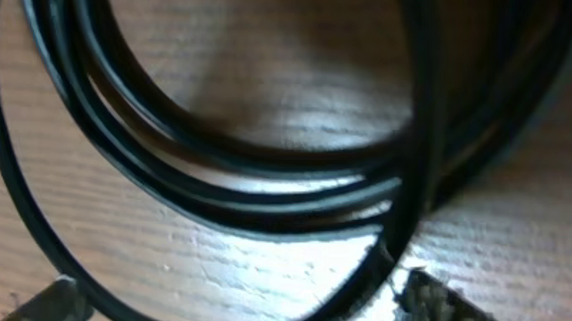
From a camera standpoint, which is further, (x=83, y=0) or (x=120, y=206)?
(x=120, y=206)

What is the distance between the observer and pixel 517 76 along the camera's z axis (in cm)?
9.1

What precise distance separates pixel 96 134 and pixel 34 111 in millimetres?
22

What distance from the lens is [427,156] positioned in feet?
0.308

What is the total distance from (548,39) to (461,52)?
0.014 meters

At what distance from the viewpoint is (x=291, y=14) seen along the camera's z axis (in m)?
0.096

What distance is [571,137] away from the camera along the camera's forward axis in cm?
9.5

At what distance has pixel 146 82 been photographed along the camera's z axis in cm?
10.9

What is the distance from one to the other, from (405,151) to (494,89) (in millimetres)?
20

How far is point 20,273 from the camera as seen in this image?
149mm

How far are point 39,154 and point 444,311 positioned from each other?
0.111m

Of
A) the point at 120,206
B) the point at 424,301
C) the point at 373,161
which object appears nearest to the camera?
the point at 424,301

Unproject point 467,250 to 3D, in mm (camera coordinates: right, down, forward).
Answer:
(41, 20, 110)

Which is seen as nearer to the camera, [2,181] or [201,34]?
[201,34]

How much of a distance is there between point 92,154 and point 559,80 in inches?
4.26

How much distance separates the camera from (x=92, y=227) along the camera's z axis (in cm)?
13.3

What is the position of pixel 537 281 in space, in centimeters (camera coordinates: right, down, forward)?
(5.5, 2.7, 11.0)

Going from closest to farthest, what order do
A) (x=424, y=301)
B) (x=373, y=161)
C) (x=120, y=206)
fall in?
(x=424, y=301) → (x=373, y=161) → (x=120, y=206)

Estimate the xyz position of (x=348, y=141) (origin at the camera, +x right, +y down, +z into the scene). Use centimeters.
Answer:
(1.3, -0.4, 10.5)

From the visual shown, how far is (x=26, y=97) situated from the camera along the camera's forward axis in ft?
0.389

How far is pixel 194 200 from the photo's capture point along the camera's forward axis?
11.8cm

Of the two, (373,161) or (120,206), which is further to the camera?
(120,206)

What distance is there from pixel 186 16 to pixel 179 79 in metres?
0.015
